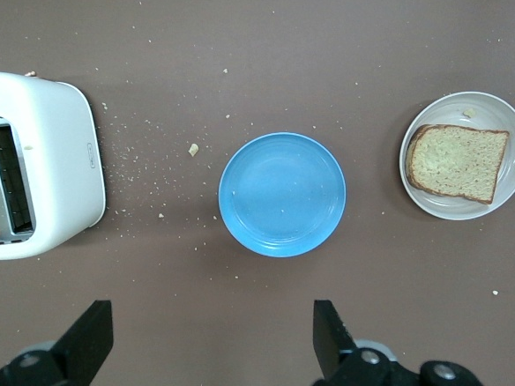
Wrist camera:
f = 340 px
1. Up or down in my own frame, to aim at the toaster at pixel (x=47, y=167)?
Up, in its own frame.
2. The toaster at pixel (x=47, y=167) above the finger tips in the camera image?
Yes.
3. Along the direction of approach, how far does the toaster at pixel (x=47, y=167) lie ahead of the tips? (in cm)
Looks like 23.6 cm.
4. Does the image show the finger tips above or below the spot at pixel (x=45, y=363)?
In the image, the finger tips are above the spot at pixel (x=45, y=363).
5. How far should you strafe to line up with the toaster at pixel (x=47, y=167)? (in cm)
Estimate: 21.0 cm left.
